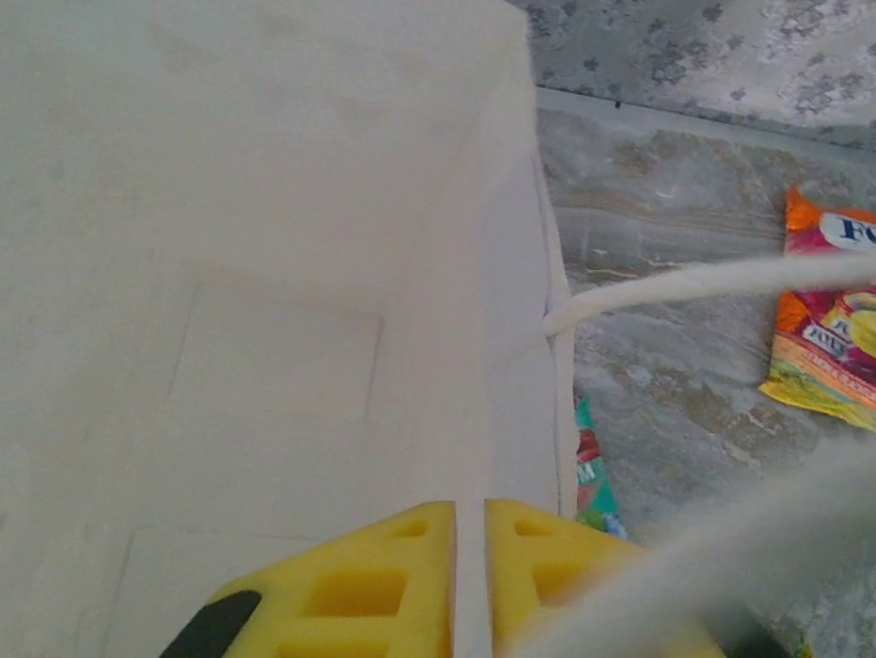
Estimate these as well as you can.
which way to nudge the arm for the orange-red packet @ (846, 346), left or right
right
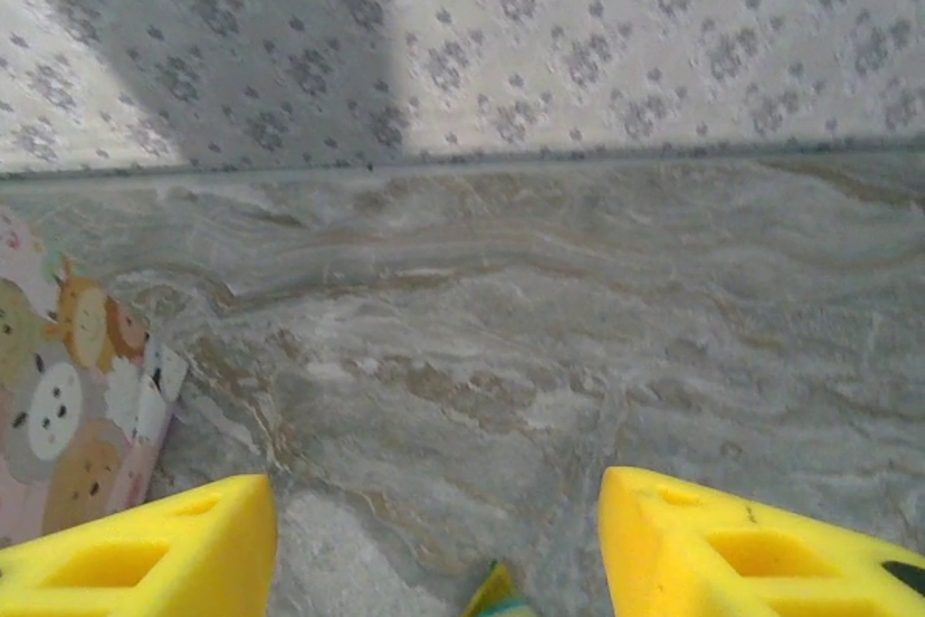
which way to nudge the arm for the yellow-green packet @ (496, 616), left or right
right
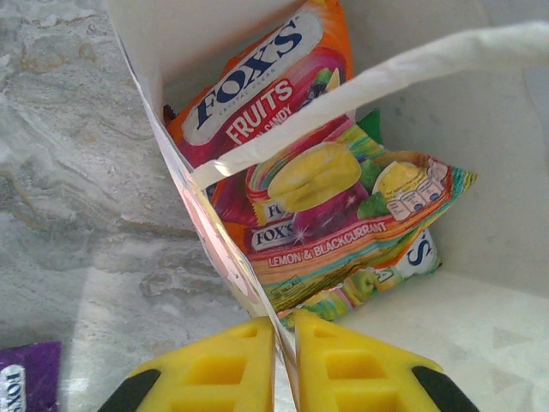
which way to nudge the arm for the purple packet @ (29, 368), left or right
left
